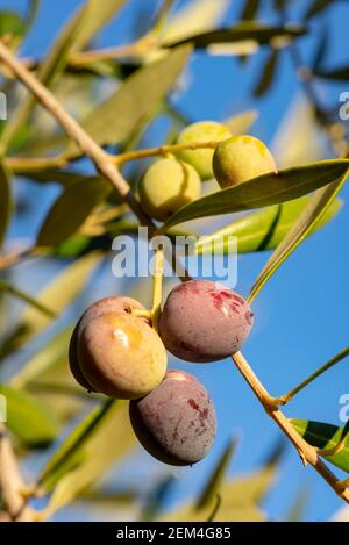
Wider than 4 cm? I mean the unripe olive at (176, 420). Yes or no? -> No
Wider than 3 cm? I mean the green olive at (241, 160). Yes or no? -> No
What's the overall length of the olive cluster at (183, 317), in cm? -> 7.2 cm
